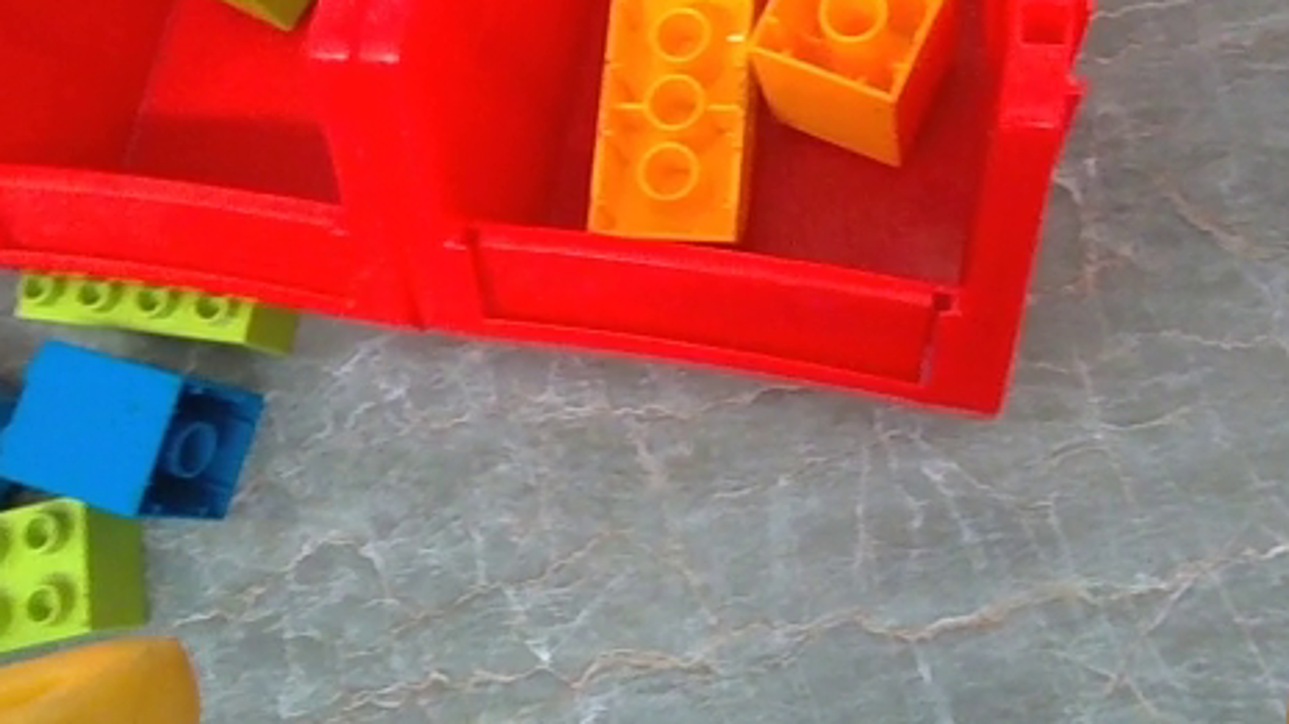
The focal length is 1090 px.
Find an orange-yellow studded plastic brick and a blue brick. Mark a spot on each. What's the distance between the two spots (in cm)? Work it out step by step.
Orange-yellow studded plastic brick: at (672, 115), depth ≈ 24.1 cm
Blue brick: at (142, 442), depth ≈ 23.4 cm
Difference in the image plane ≈ 13.5 cm
Depth difference = 24.1 - 23.4 = 0.7 cm
Distance = sqrt(difference in the image plane^2 + depth difference^2) = sqrt(13.5^2 + 0.7^2) = 13.5 cm
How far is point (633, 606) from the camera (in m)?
0.238
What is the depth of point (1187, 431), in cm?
22.7
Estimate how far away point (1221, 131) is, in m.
0.241
